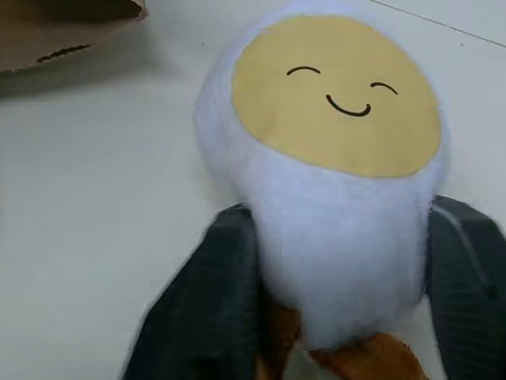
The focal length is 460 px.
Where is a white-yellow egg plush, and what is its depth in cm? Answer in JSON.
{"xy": [319, 118], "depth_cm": 9.0}
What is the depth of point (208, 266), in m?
0.07
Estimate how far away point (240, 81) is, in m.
0.10
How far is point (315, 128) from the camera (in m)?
0.09
